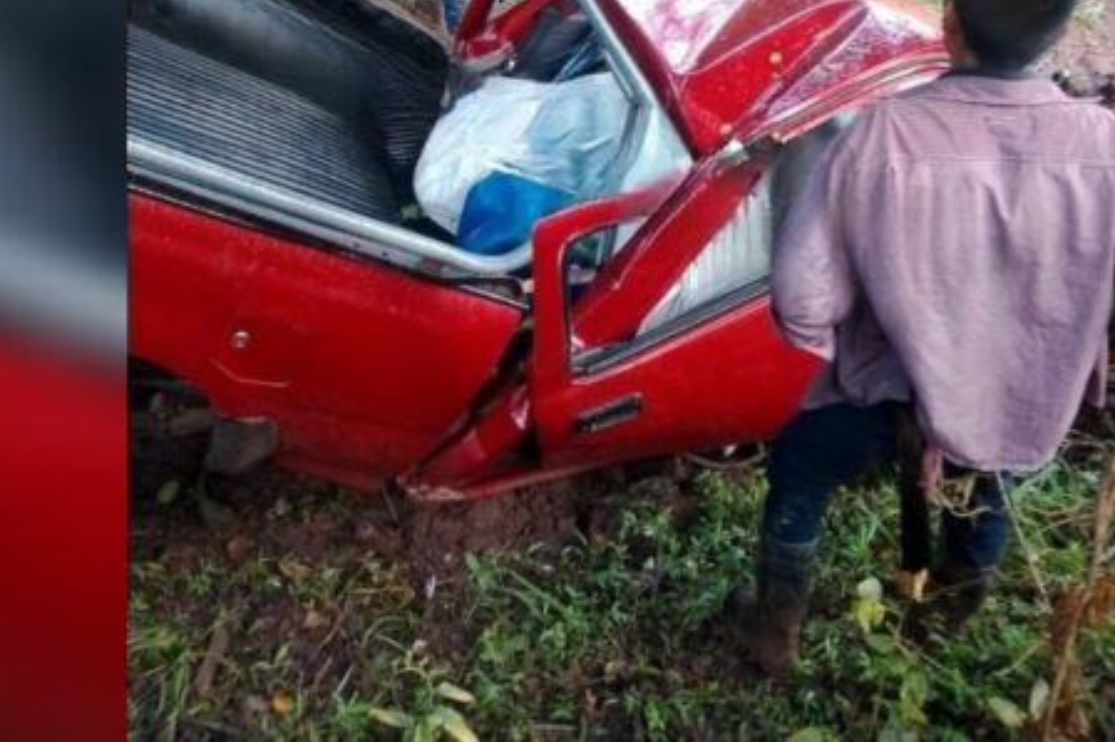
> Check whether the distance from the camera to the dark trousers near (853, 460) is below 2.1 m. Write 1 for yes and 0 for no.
0
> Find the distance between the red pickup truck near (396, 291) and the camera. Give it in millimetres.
4607 mm
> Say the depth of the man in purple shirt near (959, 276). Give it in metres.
4.216 m
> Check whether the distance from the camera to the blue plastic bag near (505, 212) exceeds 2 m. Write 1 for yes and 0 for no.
1
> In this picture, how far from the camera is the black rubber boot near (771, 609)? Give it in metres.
4.573 m
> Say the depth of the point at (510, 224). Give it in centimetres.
462.0 cm
